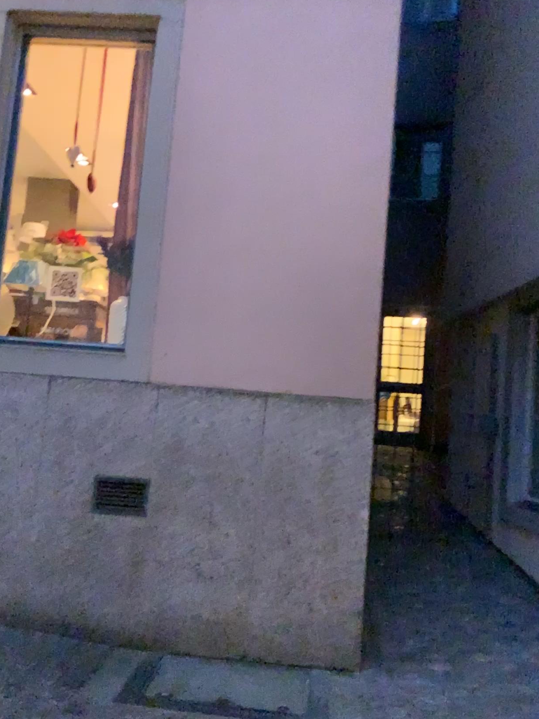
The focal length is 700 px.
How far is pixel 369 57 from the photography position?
410cm

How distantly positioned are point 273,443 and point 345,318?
0.81m

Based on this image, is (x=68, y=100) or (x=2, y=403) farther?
(x=68, y=100)

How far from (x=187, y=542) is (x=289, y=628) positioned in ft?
2.31

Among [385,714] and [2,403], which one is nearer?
[385,714]

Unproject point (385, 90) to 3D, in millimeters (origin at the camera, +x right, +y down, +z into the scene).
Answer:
(680, -1577, 4073)

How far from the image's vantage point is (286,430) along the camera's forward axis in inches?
151

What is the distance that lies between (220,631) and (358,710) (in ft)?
2.88

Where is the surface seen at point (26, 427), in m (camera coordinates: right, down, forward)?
(-1.36, 0.38, 3.93)

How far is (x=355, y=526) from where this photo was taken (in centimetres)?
375

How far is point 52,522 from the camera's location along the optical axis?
3849mm

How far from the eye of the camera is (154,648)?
3.68m

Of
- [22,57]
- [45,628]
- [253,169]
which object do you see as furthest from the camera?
[22,57]

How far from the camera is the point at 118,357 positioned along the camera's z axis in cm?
399

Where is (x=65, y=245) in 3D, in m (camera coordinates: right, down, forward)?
(-1.25, -0.70, 4.30)

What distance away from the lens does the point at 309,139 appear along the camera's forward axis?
4045mm

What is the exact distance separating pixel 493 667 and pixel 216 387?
2096 millimetres

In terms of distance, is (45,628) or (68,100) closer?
(45,628)

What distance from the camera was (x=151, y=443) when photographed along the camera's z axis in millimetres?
3877

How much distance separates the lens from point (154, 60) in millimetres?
4194

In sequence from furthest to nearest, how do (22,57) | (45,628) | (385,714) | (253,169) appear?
(22,57) > (253,169) > (45,628) > (385,714)

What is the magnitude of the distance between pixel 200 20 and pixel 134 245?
1416mm

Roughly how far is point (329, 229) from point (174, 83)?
4.19 ft
